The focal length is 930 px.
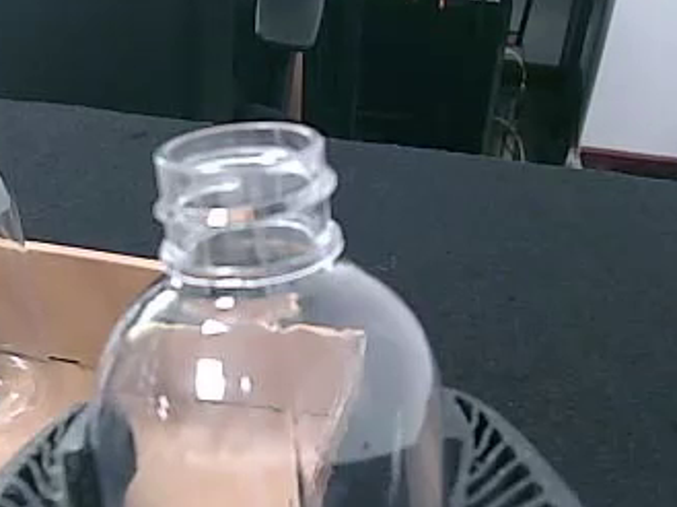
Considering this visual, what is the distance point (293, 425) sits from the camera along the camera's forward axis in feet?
0.358

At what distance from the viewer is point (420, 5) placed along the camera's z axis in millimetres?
1606

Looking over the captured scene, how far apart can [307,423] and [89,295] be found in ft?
0.771

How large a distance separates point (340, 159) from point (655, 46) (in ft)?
4.401

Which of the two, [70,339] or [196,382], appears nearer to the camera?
[196,382]

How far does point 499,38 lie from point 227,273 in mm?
1607

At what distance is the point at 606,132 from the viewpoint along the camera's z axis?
1.782 meters

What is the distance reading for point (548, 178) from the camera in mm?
470

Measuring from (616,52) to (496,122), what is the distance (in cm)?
26.2

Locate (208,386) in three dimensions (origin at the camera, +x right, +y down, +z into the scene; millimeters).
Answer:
(-15, 16, 110)

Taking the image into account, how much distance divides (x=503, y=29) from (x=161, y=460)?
1.607 metres

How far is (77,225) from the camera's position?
427 mm

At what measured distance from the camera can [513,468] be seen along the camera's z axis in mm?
110

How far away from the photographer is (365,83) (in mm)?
1687

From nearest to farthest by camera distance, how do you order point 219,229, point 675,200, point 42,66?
1. point 219,229
2. point 675,200
3. point 42,66

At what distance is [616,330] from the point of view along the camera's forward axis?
37.6 cm

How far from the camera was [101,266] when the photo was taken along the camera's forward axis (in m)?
0.320

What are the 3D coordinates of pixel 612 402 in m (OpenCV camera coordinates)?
(0.100, 0.055, 0.344)

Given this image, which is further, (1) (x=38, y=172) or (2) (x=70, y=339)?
(1) (x=38, y=172)

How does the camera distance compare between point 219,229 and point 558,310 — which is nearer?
point 219,229

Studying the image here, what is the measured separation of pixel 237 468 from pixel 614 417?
0.256m

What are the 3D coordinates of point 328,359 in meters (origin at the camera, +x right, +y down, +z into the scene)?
(-0.001, 0.013, 0.112)

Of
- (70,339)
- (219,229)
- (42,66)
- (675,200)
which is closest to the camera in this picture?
(219,229)
